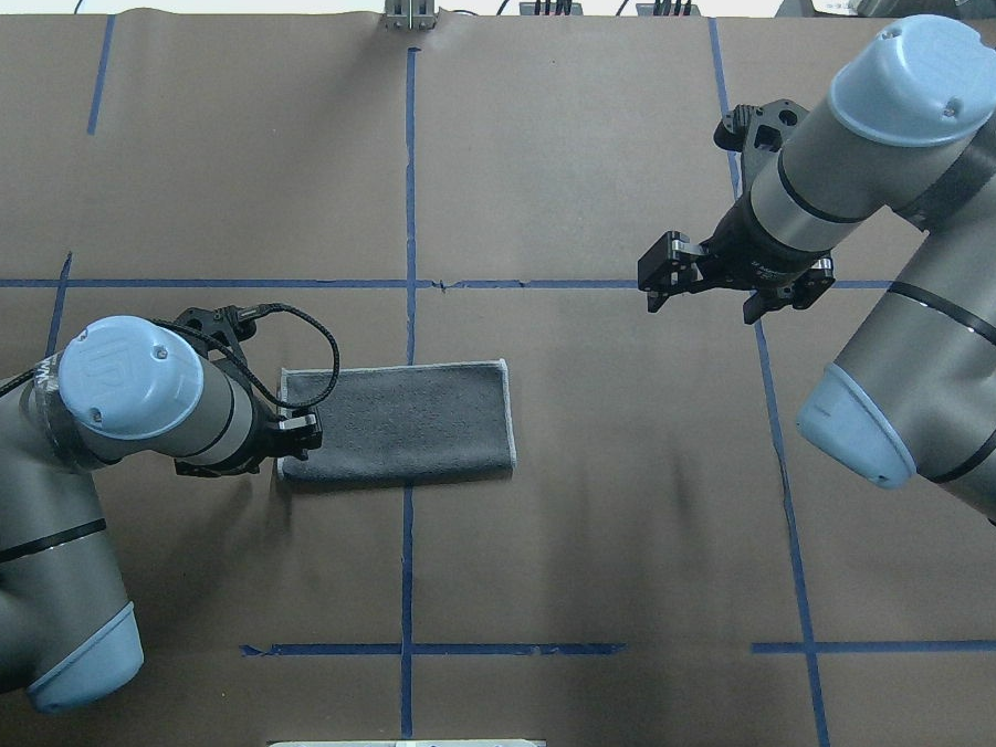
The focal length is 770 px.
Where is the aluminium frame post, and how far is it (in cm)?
(409, 3), 99.0 cm
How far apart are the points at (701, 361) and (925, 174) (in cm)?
43.3
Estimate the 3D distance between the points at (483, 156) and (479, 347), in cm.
26.1
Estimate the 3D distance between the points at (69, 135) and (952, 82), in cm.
93.1
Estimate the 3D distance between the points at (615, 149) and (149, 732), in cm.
83.2
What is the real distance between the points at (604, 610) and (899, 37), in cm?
55.1
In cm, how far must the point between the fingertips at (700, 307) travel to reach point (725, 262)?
12.2
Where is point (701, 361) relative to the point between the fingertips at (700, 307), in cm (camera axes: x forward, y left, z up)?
14.3, -5.2, -4.8
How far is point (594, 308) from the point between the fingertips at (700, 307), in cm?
18.0
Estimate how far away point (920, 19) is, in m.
0.426
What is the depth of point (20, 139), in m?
0.972
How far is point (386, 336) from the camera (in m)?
0.874
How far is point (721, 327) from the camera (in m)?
0.885
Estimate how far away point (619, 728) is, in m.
0.733
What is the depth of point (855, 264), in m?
0.906
